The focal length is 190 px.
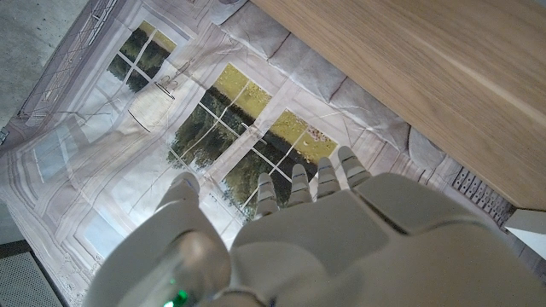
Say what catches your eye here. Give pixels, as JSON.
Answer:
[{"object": "printed window backdrop", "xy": [213, 128]}]

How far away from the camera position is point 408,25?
0.891 ft

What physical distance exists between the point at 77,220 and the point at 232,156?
1.360ft

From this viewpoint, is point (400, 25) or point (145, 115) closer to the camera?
point (400, 25)

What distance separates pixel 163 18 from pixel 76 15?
1.074ft

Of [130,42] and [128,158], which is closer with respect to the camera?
[128,158]

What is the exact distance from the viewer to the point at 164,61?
1.871 feet

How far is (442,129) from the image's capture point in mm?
365

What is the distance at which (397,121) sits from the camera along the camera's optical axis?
0.427 metres

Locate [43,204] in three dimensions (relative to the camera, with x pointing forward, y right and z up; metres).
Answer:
(0.493, -0.583, -0.109)

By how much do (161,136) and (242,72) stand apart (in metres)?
0.264

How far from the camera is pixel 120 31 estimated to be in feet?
2.023

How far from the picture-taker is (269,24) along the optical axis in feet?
1.694

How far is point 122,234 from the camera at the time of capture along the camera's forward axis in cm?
43.9

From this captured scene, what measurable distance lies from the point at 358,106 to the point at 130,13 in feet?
2.469

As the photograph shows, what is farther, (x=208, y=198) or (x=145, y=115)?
(x=145, y=115)

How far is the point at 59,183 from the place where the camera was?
1.624 ft

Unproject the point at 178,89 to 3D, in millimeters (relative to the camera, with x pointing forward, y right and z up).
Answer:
(519, -246, 174)
